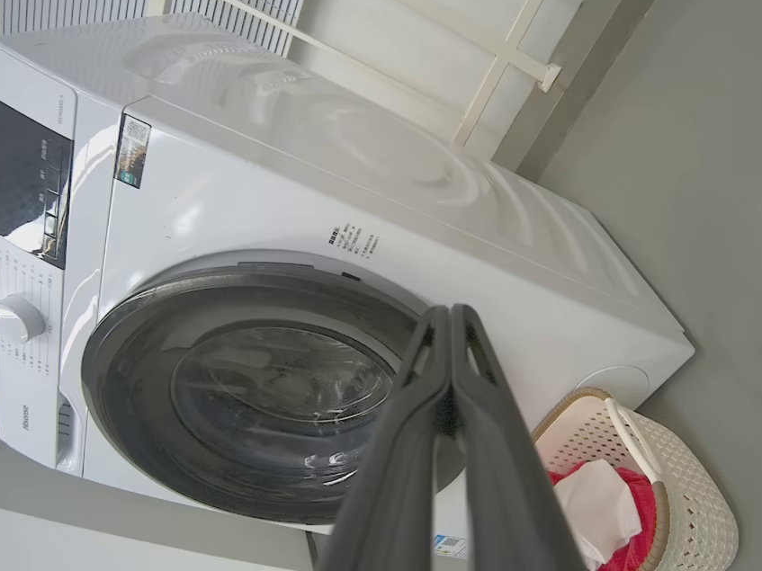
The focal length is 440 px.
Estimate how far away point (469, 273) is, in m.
0.473
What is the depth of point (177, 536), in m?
1.607
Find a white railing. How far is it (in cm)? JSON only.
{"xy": [498, 46], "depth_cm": 109.5}
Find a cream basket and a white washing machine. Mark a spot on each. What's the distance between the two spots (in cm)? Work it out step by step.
Cream basket: pixel (591, 430), depth: about 57.4 cm
White washing machine: pixel (235, 223), depth: about 43.9 cm
Difference across the image: about 48.5 cm
Depth difference = 57.4 - 43.9 = 13.5 cm
Total distance = sqrt(difference across the image^2 + depth difference^2) = sqrt(48.5^2 + 13.5^2) = 50.3 cm
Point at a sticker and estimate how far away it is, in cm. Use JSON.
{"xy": [135, 129], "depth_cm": 39.3}
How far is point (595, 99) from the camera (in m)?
1.124
